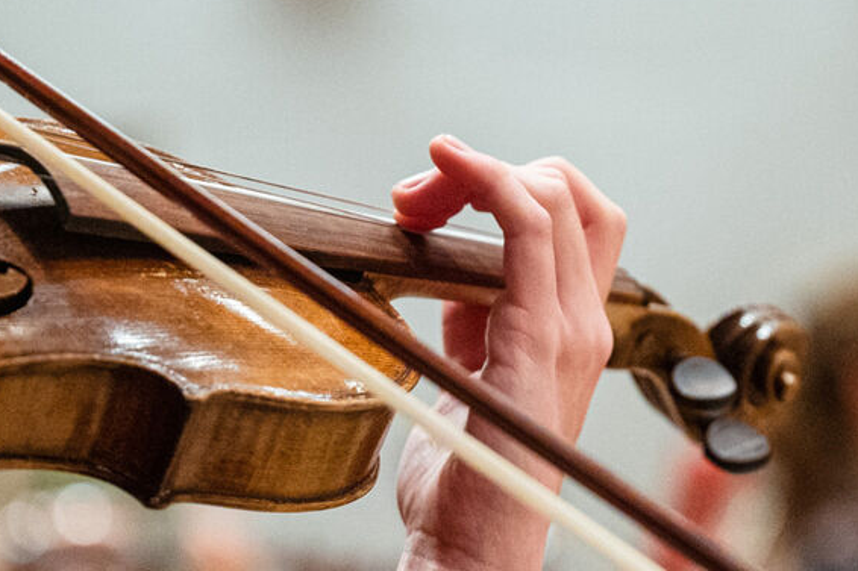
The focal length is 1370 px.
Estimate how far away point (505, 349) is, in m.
0.353
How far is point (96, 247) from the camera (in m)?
0.327
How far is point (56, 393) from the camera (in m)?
0.293
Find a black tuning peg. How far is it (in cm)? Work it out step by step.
Position in the image: (735, 446)
Endpoints: (704, 433), (767, 458)
Size in the image = √((767 - 704)² + (458 - 433)²) = 68 px
True size ≈ 2.1 cm
Distance = focal length · true size / size in the image = 1370 · 2.1 / 68 = 42.3 cm
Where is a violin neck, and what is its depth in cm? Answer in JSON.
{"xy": [308, 234], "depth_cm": 36.0}
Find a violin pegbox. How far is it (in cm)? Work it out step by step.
Position in the image: (716, 376)
Endpoints: (613, 324), (785, 406)
Size in the image = √((785 - 613)² + (406 - 324)²) = 191 px
True size ≈ 6.2 cm
Distance = focal length · true size / size in the image = 1370 · 6.2 / 191 = 44.5 cm
